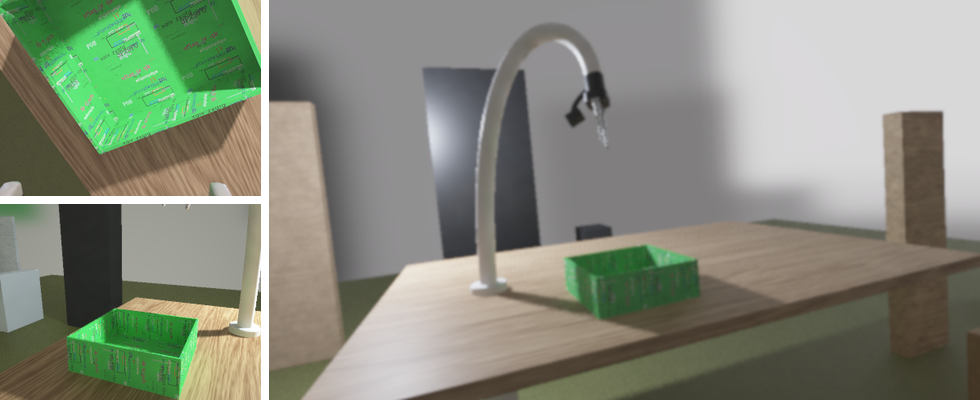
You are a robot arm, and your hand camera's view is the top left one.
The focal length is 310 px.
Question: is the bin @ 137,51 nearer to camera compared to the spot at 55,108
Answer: Yes.

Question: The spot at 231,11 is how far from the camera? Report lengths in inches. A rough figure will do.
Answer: 15 in.

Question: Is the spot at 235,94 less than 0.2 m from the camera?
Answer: No.

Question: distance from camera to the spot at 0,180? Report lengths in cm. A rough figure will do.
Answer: 170 cm.

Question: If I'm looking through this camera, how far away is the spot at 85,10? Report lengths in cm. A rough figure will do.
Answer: 42 cm.

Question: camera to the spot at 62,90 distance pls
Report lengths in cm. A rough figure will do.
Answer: 41 cm.

